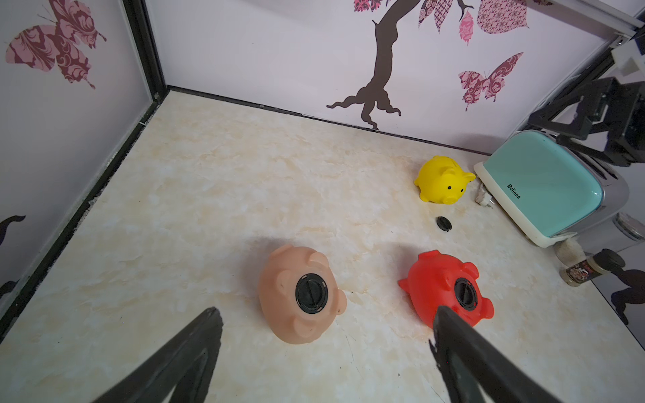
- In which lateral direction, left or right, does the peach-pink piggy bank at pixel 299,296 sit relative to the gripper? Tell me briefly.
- Hmm, left.
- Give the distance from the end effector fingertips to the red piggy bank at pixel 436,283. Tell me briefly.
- 0.314 metres, roughly.
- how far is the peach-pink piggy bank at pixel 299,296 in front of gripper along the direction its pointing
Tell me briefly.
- It's 0.129 metres.
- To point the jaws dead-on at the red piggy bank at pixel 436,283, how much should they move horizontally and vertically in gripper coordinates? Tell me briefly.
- It's 0.172 metres to the right and 0.183 metres down.
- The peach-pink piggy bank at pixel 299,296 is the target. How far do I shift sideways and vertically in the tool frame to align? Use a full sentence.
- It's 0.030 metres to the left and 0.141 metres down in the gripper's frame.
